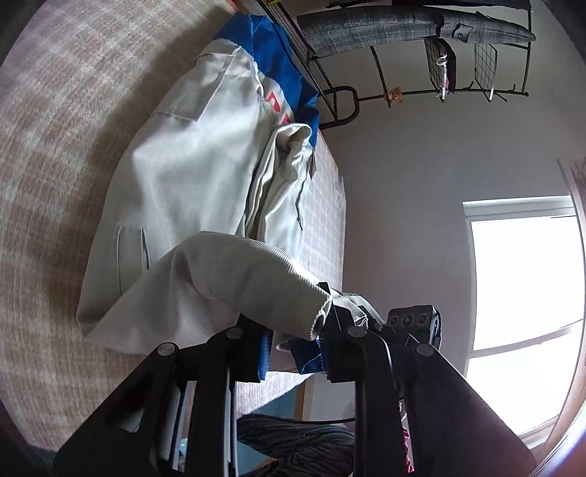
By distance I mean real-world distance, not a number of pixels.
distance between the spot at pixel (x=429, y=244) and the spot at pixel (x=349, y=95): 1119 millimeters
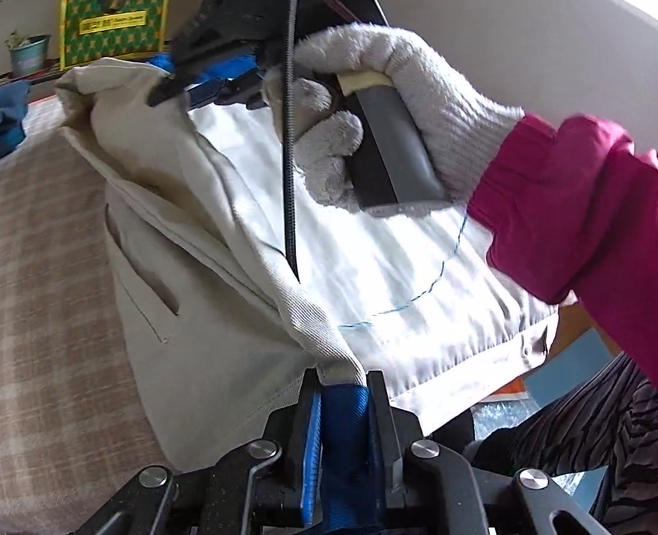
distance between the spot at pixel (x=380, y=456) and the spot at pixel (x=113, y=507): 63 millimeters
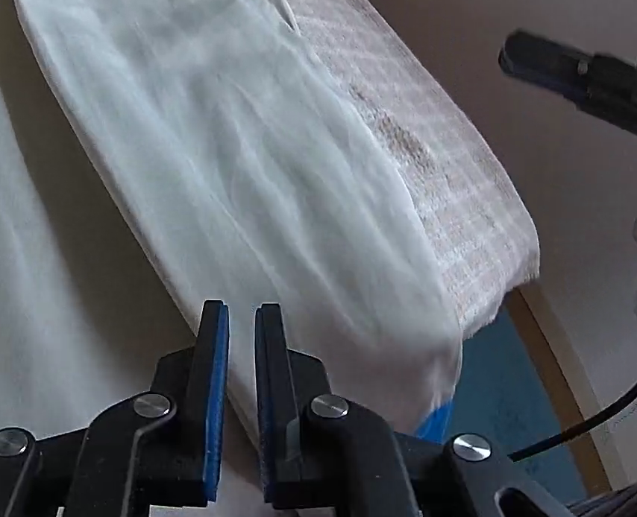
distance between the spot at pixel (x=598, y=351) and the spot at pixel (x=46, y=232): 1244 millimeters
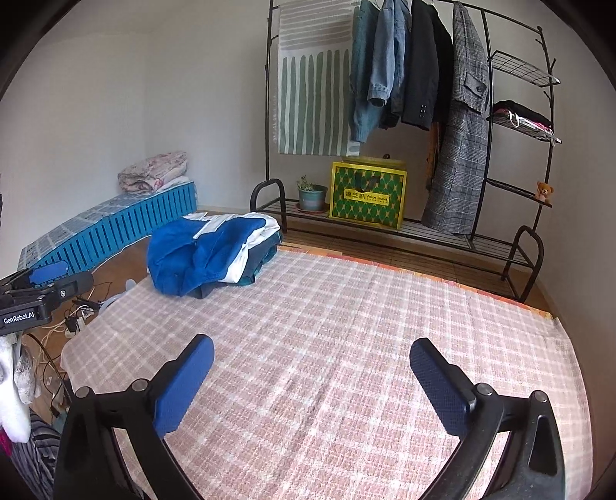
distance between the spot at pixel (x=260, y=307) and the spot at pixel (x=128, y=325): 310 millimeters
